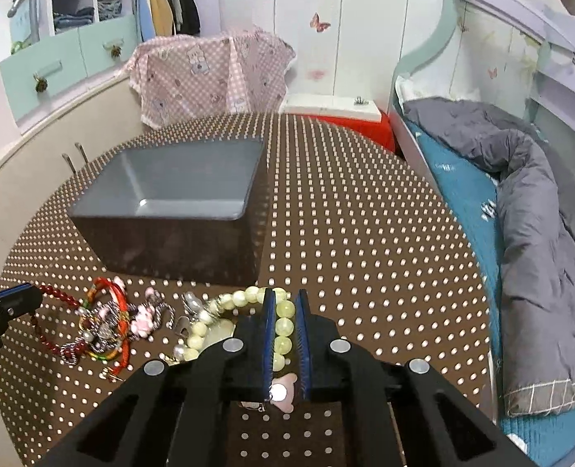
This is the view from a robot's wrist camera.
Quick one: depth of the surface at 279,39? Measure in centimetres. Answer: 112.2 cm.
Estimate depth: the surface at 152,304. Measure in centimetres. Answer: 16.9 cm.
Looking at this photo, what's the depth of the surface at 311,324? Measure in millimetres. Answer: 88 mm.
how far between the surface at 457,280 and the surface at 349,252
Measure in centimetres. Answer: 10.2 cm.
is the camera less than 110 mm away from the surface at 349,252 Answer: No.
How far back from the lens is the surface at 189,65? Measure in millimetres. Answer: 801 mm.
